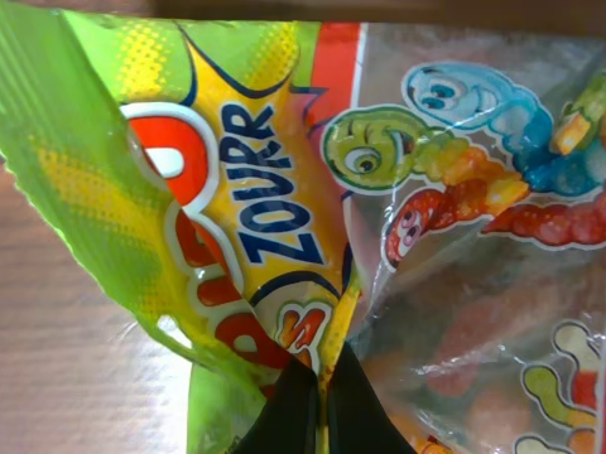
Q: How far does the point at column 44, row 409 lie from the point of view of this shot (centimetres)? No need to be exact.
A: ~12 centimetres.
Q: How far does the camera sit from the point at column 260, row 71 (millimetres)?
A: ~96 millimetres.
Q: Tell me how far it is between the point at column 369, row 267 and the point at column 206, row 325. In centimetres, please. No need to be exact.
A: ~4 centimetres.
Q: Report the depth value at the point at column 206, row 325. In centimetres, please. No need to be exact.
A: ~10 centimetres.
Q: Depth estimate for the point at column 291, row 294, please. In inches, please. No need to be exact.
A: ~4 inches.
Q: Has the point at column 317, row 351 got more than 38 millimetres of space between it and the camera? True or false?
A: True.
